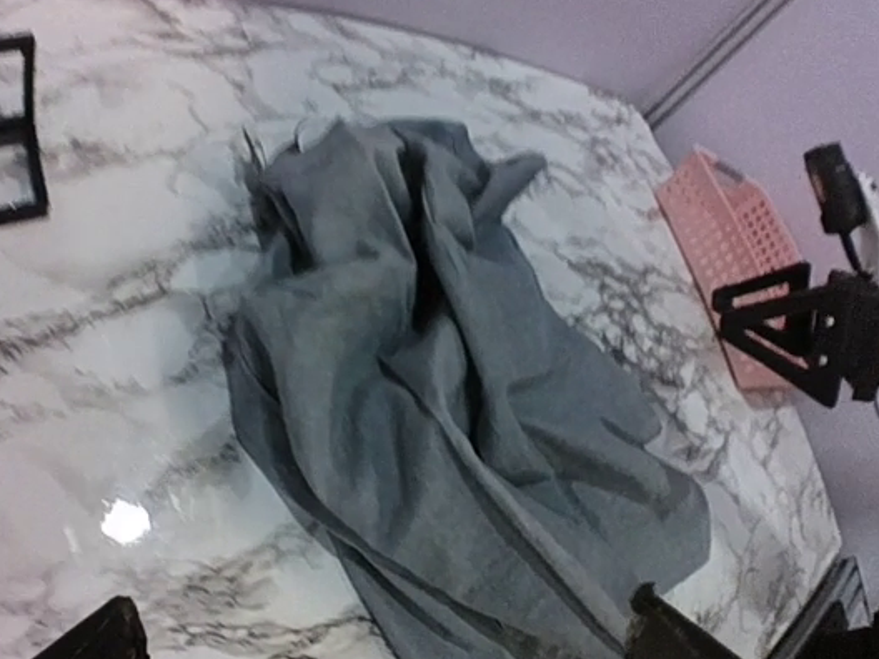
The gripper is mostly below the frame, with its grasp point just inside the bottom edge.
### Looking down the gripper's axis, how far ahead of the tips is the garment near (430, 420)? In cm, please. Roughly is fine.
~16 cm

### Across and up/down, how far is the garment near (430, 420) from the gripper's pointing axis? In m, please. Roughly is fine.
0.02 m to the right and 0.05 m down

